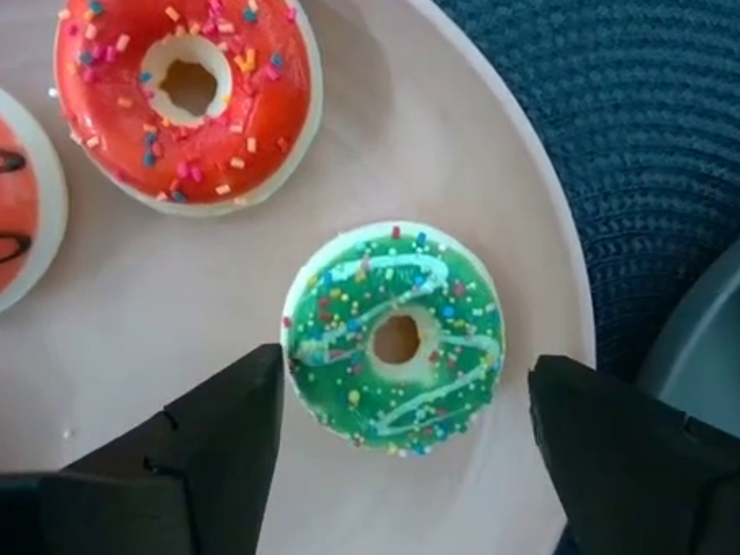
Input: How far away from the viewer does the red donut at (185, 87) sit?
Output: 9.7 centimetres
Input: Along the viewing direction, how far away is the pink plate at (493, 192)?
Output: 11.2 centimetres
Input: How much farther into the scene does the green donut at (395, 338) lie than point (79, 103)?
Output: 3.6 centimetres
